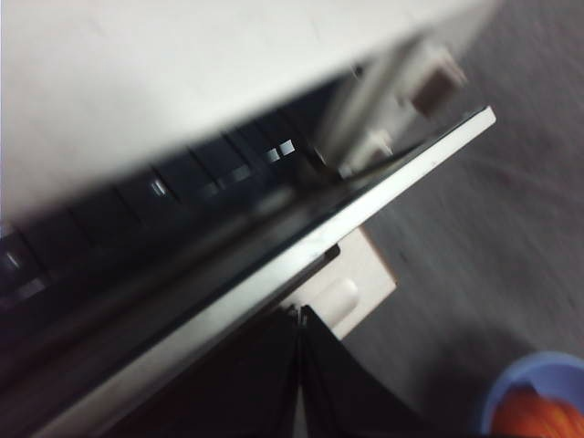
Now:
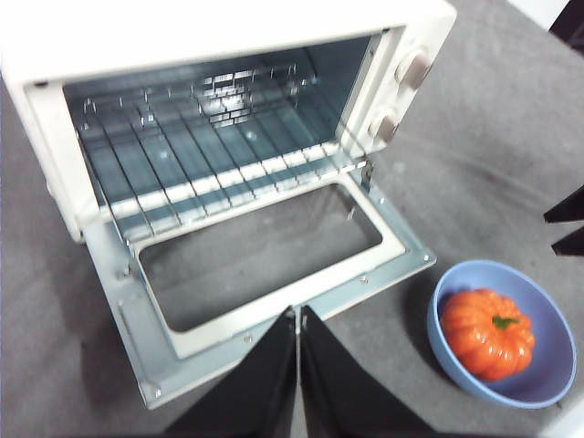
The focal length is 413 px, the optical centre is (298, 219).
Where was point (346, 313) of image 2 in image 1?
out of view
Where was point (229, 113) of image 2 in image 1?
hidden
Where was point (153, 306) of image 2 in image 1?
out of view
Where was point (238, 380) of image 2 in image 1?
on the gripper
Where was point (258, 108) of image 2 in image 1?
hidden
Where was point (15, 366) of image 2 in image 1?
out of view
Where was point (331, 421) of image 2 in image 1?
on the gripper
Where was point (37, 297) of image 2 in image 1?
out of view
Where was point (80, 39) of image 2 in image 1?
out of view
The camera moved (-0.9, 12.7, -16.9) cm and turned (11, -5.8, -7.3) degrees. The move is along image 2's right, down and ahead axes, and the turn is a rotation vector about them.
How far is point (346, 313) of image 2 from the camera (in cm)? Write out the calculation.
Match in image 1: out of view, so can't triangulate
Depth by eye ≈ 41.2 cm
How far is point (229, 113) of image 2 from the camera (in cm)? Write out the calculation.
Match in image 1: hidden, so can't triangulate
Depth by eye ≈ 50.0 cm
